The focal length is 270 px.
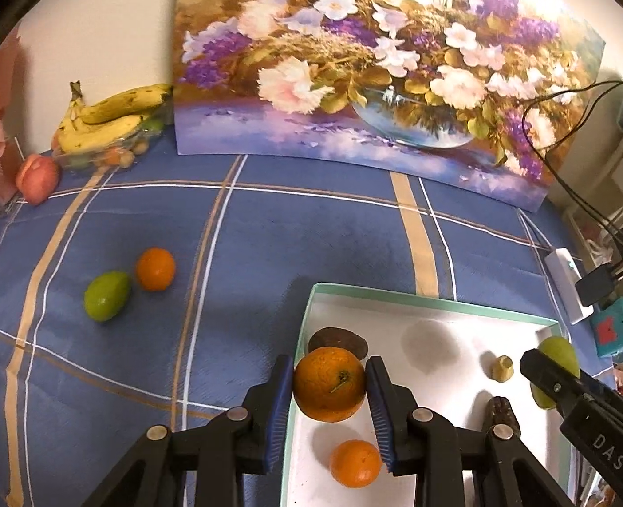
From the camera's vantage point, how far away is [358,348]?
7.32 inches

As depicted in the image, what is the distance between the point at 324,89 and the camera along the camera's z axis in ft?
0.92

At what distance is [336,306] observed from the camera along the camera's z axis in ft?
0.73

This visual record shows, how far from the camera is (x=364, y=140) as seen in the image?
0.32m

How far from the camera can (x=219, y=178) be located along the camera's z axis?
305mm

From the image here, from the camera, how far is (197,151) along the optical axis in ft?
1.08

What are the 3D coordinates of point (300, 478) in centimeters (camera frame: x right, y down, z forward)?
(-1.0, 15.7, 14.4)

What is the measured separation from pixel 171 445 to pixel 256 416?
0.094 feet

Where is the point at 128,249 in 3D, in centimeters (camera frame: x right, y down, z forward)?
(-18.8, -1.1, 23.6)

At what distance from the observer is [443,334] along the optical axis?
22.2 cm

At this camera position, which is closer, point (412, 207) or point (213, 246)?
point (213, 246)

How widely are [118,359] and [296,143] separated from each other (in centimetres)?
30.8

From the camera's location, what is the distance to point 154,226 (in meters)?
0.26

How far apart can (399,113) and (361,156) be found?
0.08 meters

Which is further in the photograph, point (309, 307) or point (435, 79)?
point (435, 79)

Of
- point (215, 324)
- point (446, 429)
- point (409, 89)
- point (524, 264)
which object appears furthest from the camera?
point (524, 264)

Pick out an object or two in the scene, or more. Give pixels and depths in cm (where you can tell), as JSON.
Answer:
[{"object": "peach", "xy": [37, 178]}, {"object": "flower painting", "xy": [366, 76], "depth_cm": 26.7}, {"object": "white tray", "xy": [446, 333], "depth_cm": 22.2}, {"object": "green fruit", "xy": [107, 296], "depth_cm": 18.3}]

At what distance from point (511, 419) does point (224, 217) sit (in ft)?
1.09
